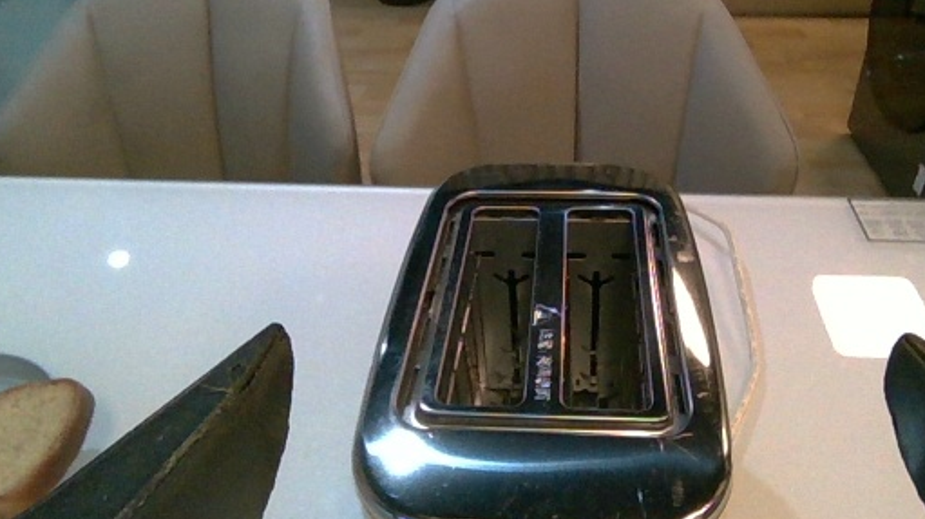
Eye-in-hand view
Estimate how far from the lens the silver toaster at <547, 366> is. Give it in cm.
31.4 centimeters
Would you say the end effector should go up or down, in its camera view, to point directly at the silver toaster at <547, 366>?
Down
